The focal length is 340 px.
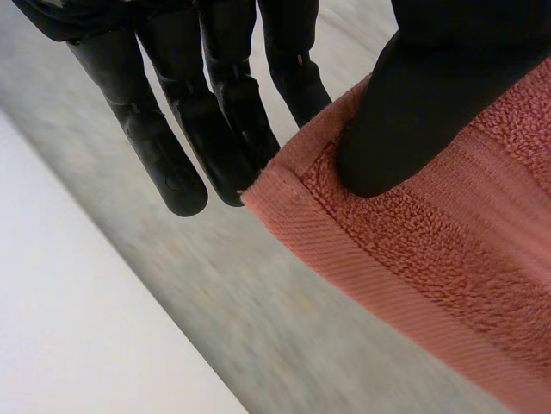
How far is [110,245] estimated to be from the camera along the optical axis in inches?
23.26

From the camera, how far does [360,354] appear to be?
491 mm

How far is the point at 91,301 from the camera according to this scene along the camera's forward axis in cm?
53.6

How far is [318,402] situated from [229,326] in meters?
0.171

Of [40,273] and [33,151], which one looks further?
[33,151]

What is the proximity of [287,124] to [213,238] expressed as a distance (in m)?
0.228

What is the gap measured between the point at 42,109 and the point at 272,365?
2.134 ft

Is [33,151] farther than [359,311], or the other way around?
[33,151]

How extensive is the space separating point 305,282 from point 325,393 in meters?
0.162

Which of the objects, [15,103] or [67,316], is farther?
[15,103]

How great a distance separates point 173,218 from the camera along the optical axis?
1.902ft

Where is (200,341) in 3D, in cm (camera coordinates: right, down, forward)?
(-12.1, 20.9, 53.6)

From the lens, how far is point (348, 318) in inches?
19.76

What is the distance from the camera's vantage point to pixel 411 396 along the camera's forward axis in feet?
1.550

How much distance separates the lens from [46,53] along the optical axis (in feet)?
2.249

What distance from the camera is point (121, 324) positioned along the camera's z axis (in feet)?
1.742

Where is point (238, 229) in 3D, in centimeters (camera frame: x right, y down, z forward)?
(-6.1, 3.3, 55.6)
